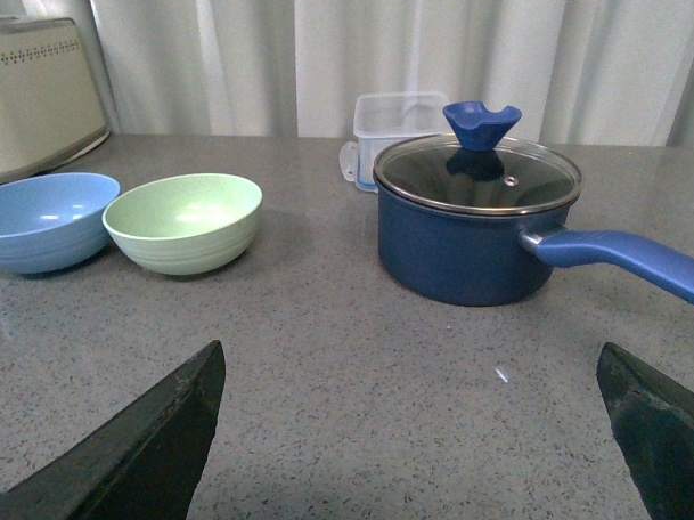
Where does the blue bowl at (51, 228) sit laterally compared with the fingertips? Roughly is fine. 10 in left
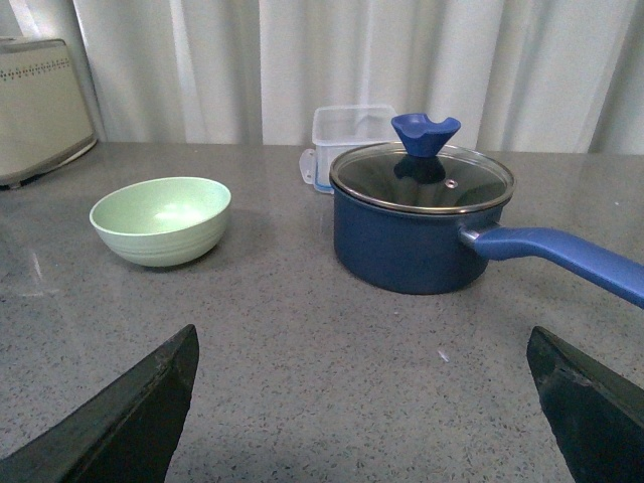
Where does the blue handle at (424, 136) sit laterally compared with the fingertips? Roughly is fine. 3 in right
